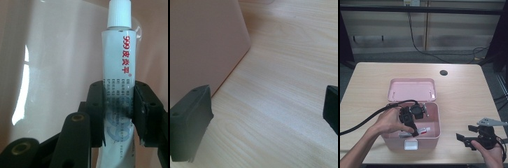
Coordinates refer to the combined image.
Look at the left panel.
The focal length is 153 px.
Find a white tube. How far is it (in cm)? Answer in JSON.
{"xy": [119, 87], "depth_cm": 9.2}
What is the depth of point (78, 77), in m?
0.169
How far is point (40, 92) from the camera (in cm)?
16.1
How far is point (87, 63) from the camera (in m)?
0.170
